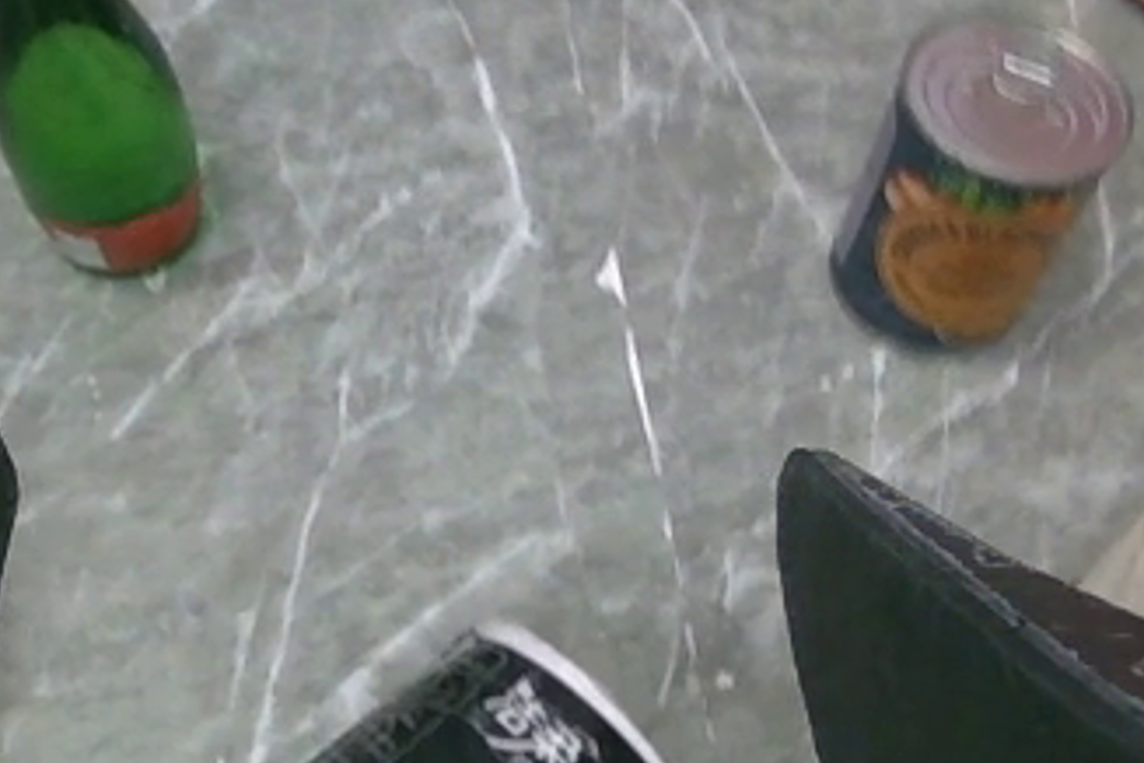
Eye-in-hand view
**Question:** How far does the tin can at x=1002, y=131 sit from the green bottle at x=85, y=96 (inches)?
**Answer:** Around 11.8 inches, point to point.

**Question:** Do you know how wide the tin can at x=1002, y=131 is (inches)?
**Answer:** 2.6 inches or so.

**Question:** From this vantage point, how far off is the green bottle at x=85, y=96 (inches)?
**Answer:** Its depth is about 18.0 inches.

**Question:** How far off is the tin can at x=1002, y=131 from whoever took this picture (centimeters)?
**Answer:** Its depth is about 43.6 centimeters.

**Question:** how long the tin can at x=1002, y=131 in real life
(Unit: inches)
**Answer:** 4.6 inches.

